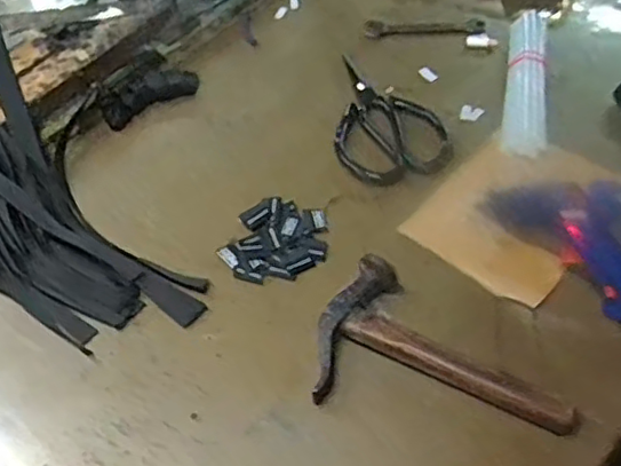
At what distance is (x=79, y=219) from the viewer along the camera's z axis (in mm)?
588

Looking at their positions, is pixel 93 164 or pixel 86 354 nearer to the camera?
pixel 86 354

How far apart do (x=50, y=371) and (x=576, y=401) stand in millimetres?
404

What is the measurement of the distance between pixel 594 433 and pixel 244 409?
9.71 inches

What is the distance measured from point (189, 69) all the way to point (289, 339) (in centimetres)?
34.0

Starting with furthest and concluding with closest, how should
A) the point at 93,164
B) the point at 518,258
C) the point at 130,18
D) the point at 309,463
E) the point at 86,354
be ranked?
the point at 130,18, the point at 93,164, the point at 518,258, the point at 86,354, the point at 309,463

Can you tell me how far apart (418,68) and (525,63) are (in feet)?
0.34

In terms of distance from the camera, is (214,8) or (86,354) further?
(214,8)

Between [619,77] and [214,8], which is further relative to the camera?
[214,8]

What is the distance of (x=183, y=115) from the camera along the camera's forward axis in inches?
27.42

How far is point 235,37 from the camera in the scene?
2.501ft

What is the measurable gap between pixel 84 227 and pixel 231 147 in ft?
0.55

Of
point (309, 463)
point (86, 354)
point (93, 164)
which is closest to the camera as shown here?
point (309, 463)

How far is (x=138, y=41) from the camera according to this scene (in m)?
0.71

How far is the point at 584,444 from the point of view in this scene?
0.46m

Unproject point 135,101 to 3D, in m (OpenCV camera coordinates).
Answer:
(-0.172, -0.125, 0.681)

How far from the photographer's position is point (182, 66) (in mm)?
728

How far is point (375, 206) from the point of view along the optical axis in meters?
0.60

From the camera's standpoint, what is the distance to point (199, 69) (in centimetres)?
73.1

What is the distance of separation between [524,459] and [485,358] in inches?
3.53

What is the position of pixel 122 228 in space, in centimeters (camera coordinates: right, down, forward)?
(-16.3, -0.2, 58.7)

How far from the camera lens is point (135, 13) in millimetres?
723

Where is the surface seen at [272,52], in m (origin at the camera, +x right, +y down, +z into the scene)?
(-0.043, -0.192, 0.773)
